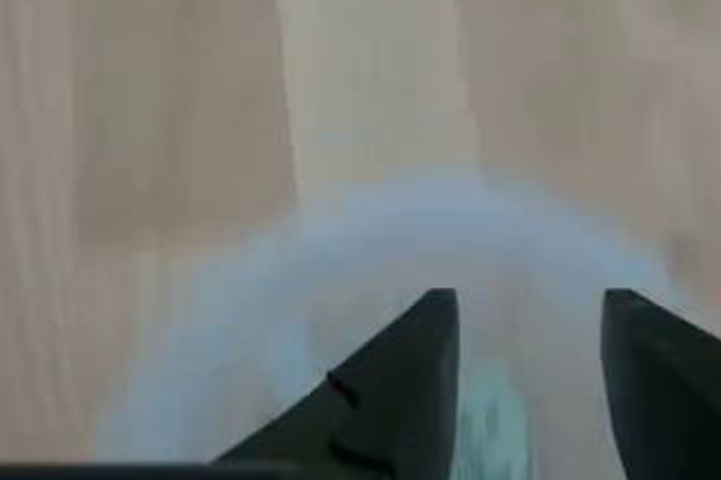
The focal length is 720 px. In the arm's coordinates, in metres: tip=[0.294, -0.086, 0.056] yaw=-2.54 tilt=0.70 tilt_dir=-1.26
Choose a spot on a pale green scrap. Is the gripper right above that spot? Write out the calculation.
Pale green scrap: pixel (492, 438)
Spot straight below the gripper: (434, 355)
Error right in the image ≈ 0.014 m
Error up in the image ≈ -0.019 m
Image right, in the arm's axes = (cos(yaw), sin(yaw)) = (cos(-2.54), sin(-2.54)) = (-0.824, -0.566)
Image up, in the arm's axes = (-sin(yaw), cos(yaw)) = (0.566, -0.824)
Move = error right × image right + error up × image up = 0.014 × (-0.824, -0.566) + (-0.019) × (0.566, -0.824) = (-0.022, 0.008) m
Goal = tip + move = (0.294, -0.086) + (-0.022, 0.008) = (0.272, -0.078) m
Distance to move = √((-0.022)² + 0.008²) = 0.023 m
Lined up (within 0.02 m)? 0.023 ≥ 0.02, so no
